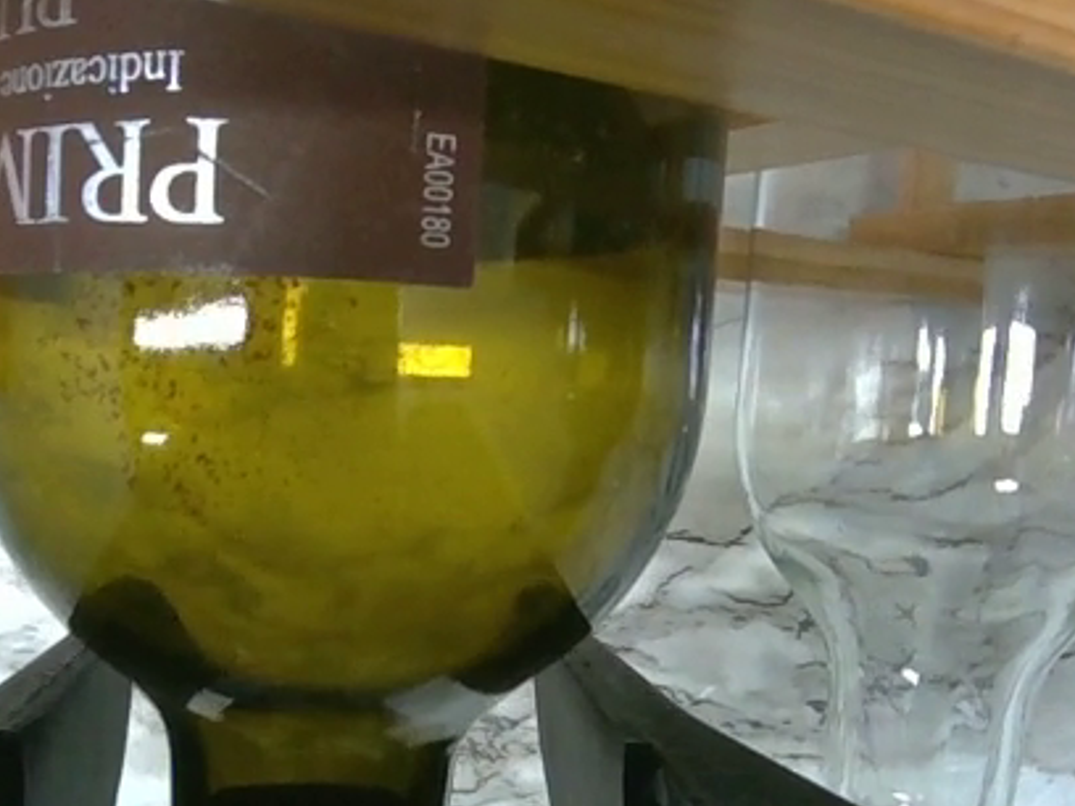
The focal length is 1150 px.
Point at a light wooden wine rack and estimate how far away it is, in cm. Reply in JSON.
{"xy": [918, 11], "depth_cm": 5.7}
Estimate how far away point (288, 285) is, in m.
0.080
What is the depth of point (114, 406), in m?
0.086
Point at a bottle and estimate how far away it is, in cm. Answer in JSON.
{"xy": [335, 246], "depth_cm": 8.0}
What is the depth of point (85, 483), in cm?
9.0
